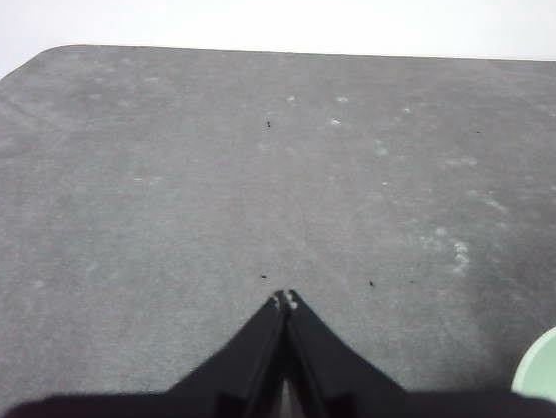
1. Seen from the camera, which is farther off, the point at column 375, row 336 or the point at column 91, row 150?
The point at column 91, row 150
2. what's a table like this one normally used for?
putting things on
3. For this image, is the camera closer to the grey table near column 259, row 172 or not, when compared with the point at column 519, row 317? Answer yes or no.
No
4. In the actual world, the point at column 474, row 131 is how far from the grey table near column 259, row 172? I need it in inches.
10.5 inches
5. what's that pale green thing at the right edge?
it's something with a smooth, rounded edge, but too much of it is cut off to say exactly what.
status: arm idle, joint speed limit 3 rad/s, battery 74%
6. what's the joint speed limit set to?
3 rad/s
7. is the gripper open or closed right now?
closed, the tips are touching
